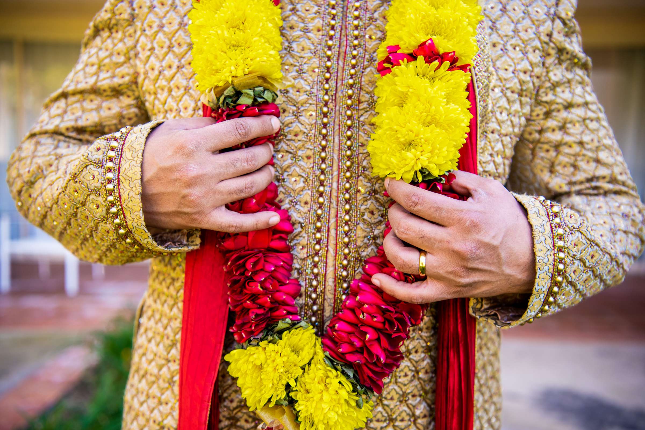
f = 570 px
As far as I can tell, pixel 419,93 is 0.473m from the camera.
In camera coordinates, the embroidered sleeve cuff at 544,269 has a depth of 0.487m.
The estimated depth of pixel 452,251 from the camera is 0.469m.
The depth of pixel 394,150 is 0.479m.
Pixel 472,241 lies at roughly 0.469m from the camera.
A string stretched from pixel 472,241 to the embroidered sleeve cuff at 544,269 would measure 0.073m.
